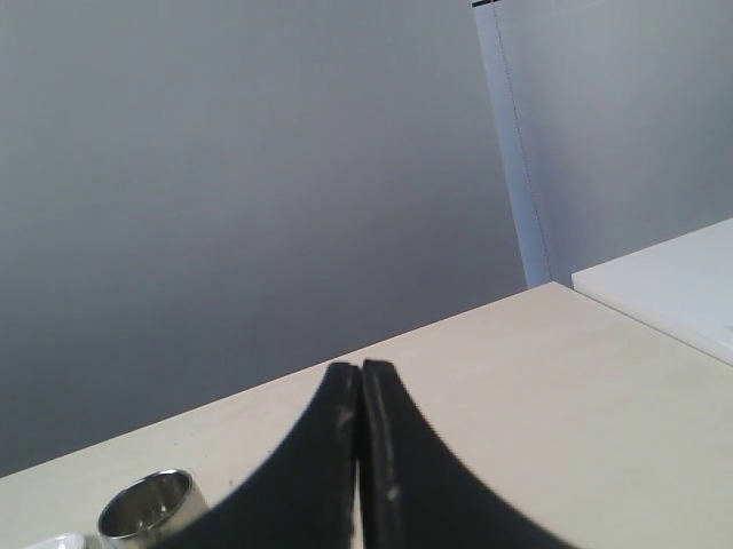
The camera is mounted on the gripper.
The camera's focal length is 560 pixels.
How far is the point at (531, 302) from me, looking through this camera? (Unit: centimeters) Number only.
70.3
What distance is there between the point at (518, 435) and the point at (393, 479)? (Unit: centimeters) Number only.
43.8
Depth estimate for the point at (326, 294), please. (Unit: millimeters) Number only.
942
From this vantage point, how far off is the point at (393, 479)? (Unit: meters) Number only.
0.074
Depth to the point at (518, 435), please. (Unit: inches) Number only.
18.7
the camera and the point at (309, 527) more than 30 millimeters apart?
yes
